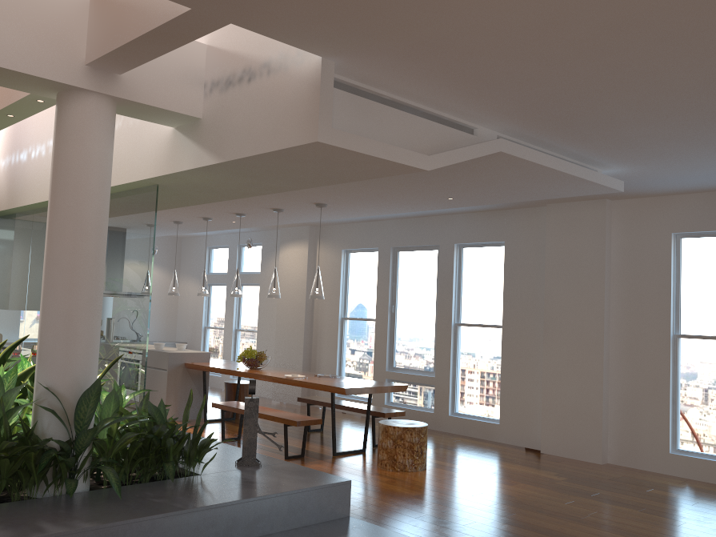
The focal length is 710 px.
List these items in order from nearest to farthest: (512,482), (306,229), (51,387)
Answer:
1. (51,387)
2. (512,482)
3. (306,229)

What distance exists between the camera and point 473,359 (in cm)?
868

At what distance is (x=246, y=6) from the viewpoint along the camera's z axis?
3.05m

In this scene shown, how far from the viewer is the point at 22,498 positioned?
12.4 ft

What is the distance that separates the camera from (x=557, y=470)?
22.3 ft

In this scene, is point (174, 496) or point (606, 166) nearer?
point (174, 496)

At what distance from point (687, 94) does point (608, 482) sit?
380 centimetres

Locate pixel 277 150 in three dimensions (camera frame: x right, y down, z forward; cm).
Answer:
(-44, -64, 385)

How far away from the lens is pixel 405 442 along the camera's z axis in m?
6.44

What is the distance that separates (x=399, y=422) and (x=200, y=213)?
3.61 metres

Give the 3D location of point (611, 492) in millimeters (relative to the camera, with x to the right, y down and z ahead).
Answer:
(2135, 1886, 6038)

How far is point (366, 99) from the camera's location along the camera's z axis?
13.3 feet

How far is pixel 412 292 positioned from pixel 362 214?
5.95 feet

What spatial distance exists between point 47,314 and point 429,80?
246 cm

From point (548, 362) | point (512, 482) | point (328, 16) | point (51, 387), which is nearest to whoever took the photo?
point (328, 16)

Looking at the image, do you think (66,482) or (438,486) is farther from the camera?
(438,486)

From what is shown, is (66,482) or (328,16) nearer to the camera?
(328,16)

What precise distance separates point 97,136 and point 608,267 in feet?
17.6

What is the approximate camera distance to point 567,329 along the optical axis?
7595 mm

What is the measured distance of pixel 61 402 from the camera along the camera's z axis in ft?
12.5

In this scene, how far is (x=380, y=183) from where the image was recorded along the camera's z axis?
6091mm

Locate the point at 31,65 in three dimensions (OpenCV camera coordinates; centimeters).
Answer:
(-172, -107, 369)

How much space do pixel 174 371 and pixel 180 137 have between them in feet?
15.4
